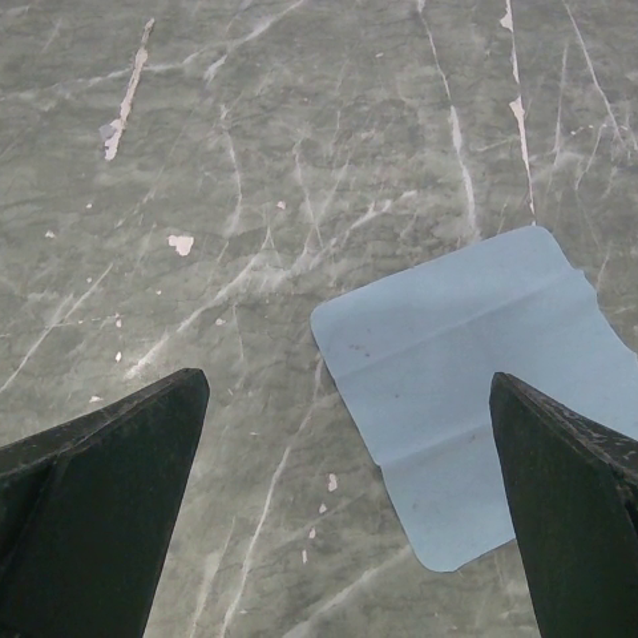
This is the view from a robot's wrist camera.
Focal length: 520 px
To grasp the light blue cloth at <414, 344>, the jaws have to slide right.
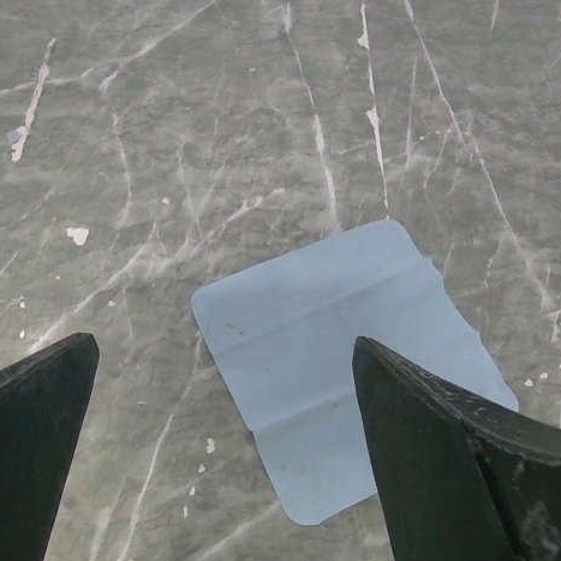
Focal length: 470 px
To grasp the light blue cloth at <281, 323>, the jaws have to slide right.
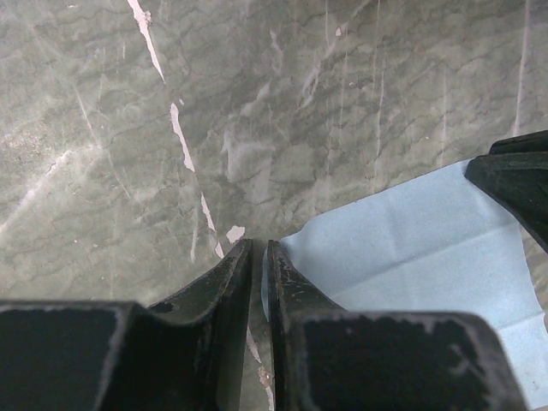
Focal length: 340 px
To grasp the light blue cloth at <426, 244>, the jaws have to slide right.
